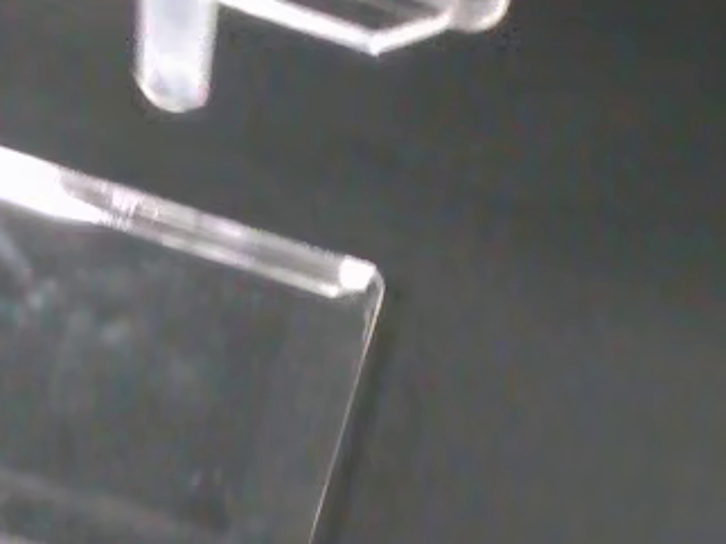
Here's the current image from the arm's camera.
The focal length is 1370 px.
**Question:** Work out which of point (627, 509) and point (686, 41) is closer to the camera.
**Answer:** point (627, 509)

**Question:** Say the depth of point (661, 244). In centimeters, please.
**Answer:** 36.5

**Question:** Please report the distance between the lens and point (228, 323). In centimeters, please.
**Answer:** 32.9

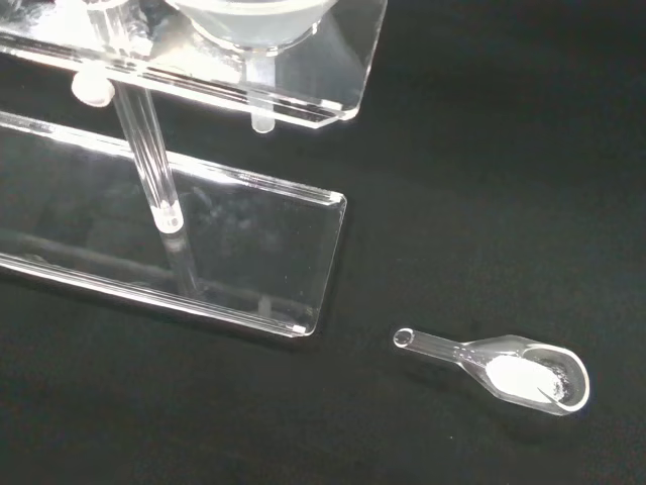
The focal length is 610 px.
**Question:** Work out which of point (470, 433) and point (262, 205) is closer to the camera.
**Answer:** point (470, 433)

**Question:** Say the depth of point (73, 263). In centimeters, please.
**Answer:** 35.4

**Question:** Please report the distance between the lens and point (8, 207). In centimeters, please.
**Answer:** 36.7

